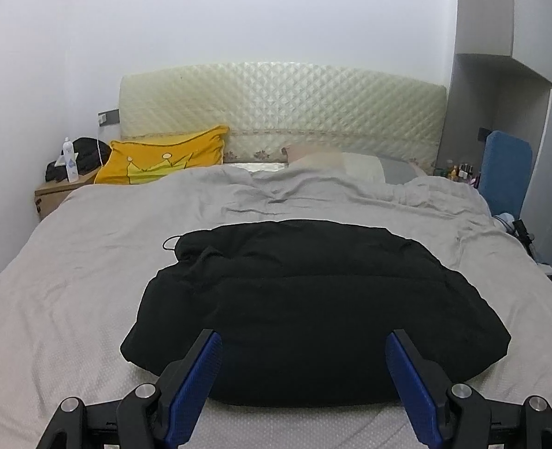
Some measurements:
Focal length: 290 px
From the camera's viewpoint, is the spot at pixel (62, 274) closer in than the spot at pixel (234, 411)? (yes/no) no
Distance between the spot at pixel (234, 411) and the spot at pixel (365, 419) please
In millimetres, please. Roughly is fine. around 183 mm
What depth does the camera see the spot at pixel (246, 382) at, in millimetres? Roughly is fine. around 296 mm
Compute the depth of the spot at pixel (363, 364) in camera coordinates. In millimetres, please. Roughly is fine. around 295 mm
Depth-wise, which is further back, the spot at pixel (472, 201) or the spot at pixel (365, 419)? the spot at pixel (472, 201)
